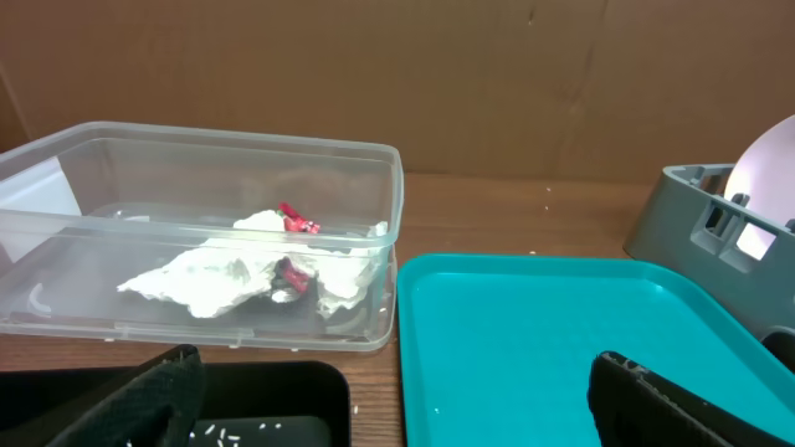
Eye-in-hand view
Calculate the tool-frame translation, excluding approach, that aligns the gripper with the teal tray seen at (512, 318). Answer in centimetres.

right 10.0 centimetres and down 15.7 centimetres

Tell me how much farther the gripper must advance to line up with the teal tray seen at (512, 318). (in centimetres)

21.0 centimetres

